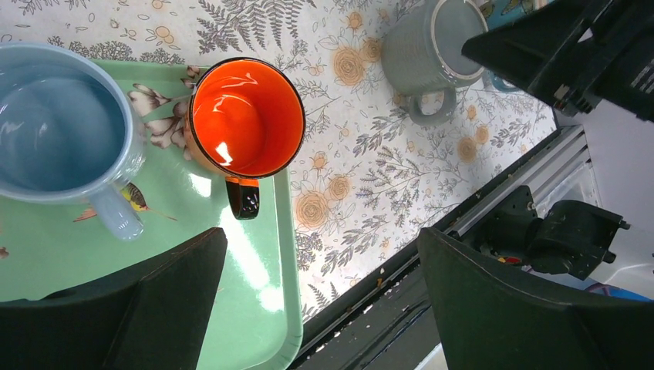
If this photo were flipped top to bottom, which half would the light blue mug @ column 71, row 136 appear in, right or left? Left.
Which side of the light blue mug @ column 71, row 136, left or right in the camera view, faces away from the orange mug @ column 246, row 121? Left.
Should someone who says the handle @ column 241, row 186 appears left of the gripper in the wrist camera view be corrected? No.
